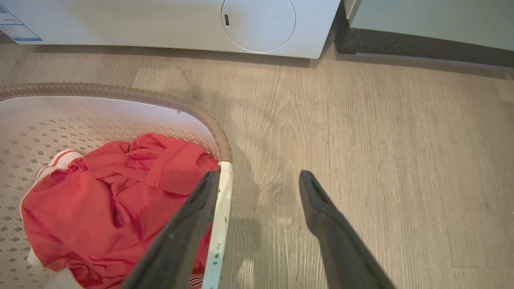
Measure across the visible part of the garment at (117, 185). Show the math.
Physical span ≈ 20.8 cm
Edges: (49, 267), (160, 135)
Span in the image = √((160 − 49)² + (267 − 135)²) = 172 px
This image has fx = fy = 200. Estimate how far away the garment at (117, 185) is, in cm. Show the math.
Distance from the camera = focal length × physical span ÷ span in the image = 200 × 20.8 ÷ 172 = 24.2 cm
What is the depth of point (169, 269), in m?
0.061
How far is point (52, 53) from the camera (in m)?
0.417
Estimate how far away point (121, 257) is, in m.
0.222
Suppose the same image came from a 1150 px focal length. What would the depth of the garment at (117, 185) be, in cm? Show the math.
Distance from the camera = focal length × physical span ÷ span in the image = 1150 × 20.8 ÷ 172 = 139.1 cm
